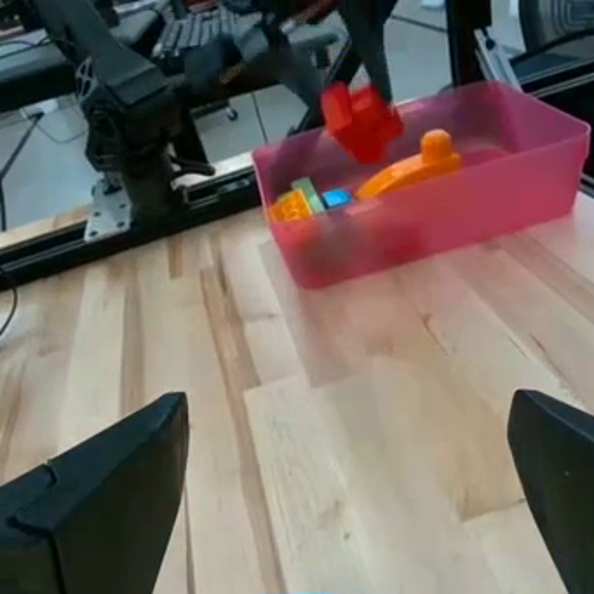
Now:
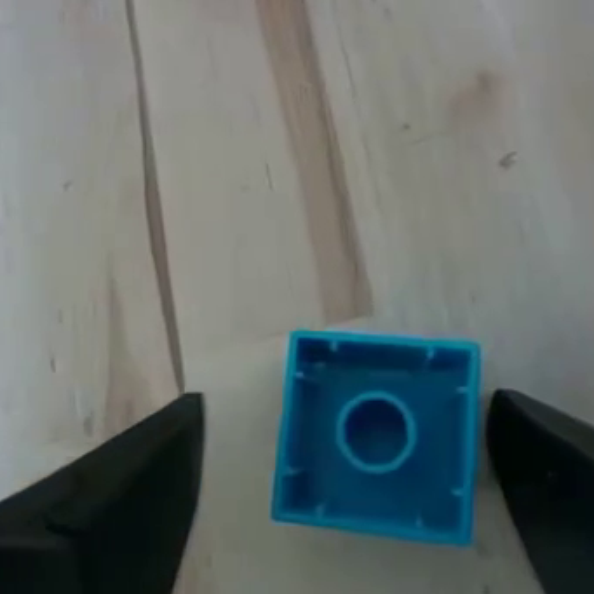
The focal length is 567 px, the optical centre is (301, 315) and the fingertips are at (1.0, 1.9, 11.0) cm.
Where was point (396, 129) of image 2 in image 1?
[300, 528]
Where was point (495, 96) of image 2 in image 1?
[341, 510]
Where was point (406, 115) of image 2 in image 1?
[305, 521]
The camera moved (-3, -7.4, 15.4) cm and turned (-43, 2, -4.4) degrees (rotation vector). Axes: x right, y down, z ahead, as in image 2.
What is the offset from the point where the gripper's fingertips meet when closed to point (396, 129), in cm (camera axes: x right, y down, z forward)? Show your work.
In image 1: (300, 528)
Lens distortion: small
With the camera's turn undone = (300, 528) rotated by (43, -2, 4.4) degrees = (280, 80)
Shift in x = 280 − 396 = -116 px
Pixels from centre = 280 − 301 = -21 px
Depth = (focal length × move right − pixels from centre × move ahead) ÷ shift = (567 × (-3) − (-21) × 15.4) ÷ (-116) = (-1701 − (-323.4)) ÷ (-116) = -1377.6 ÷ (-116) = 11.9 cm
Right of the camera = (x − centre x) × depth ÷ focal length = (396 − 301) × 11.9 ÷ 567 = 2.0 cm
Down from the camera = (y − centre y) × depth ÷ focal length = (129 − 315) × 11.9 ÷ 567 = -3.9 cm
Offset = (right, down, depth) − fingertips = (2.0, -3.9, 11.9) − (1.0, 1.9, 11.0) = (1.0, -5.8, 0.9) cm
Between the fingers? no
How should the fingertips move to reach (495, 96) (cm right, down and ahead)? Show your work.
In image 1: (341, 510)
Lens distortion: small
With the camera's turn undone = (341, 510) rotated by (43, -2, 4.4) degrees = (323, 65)
Shift in x = 323 − 495 = -172 px
Pixels from centre = 323 − 301 = 22 px
Depth = (focal length × move right − pixels from centre × move ahead) ÷ shift = (567 × (-3) − 22 × 15.4) ÷ (-172) = (-1701 − 338.8) ÷ (-172) = -2039.8 ÷ (-172) = 11.9 cm
Right of the camera = (x − centre x) × depth ÷ focal length = (495 − 301) × 11.9 ÷ 567 = 4.1 cm
Down from the camera = (y − centre y) × depth ÷ focal length = (96 − 315) × 11.9 ÷ 567 = -4.6 cm
Offset = (right, down, depth) − fingertips = (4.1, -4.6, 11.9) − (1.0, 1.9, 11.0) = (3.1, -6.5, 0.9) cm
Between the fingers? no
